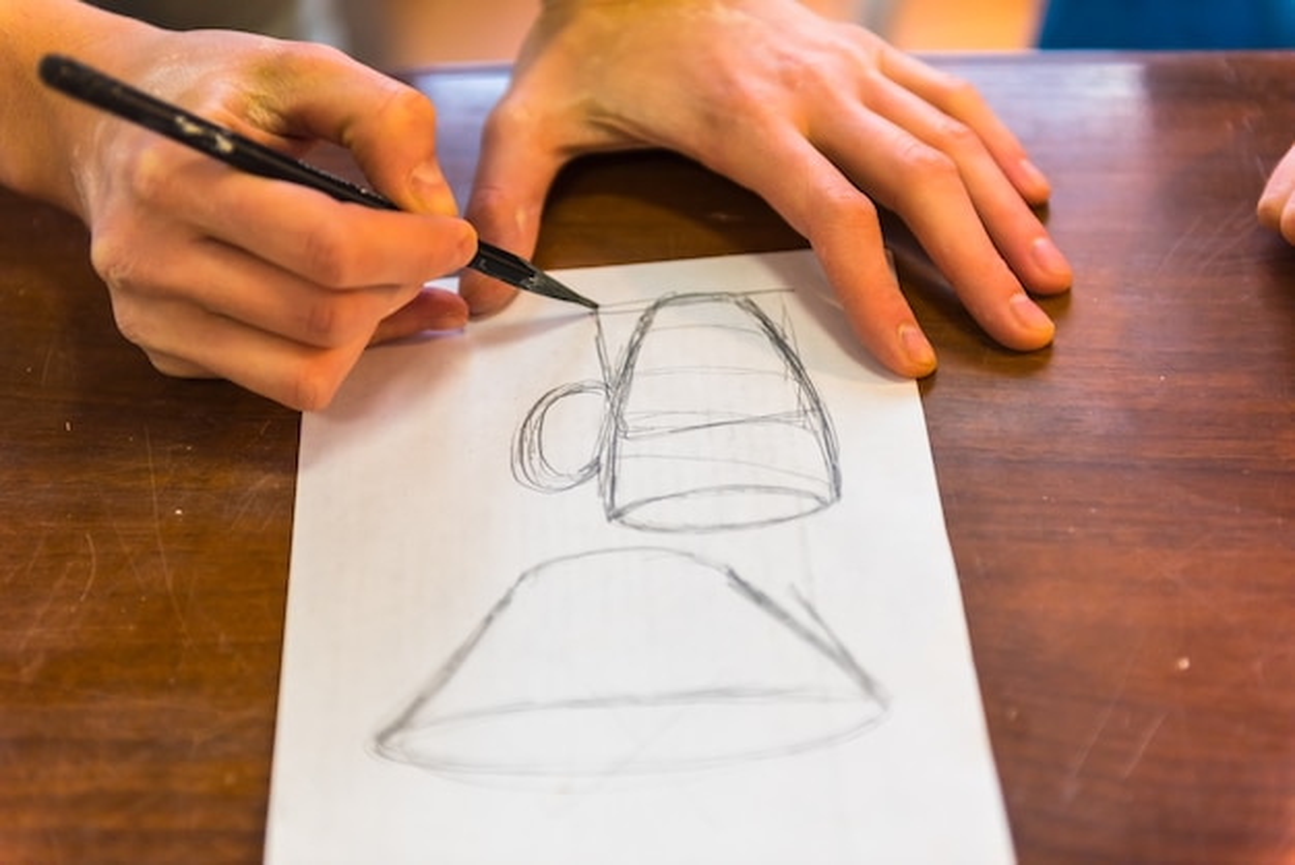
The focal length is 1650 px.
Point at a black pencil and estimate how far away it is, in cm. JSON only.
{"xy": [267, 162], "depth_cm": 44.1}
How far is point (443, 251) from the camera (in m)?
0.47
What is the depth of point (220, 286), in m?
0.47
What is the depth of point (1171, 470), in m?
0.47
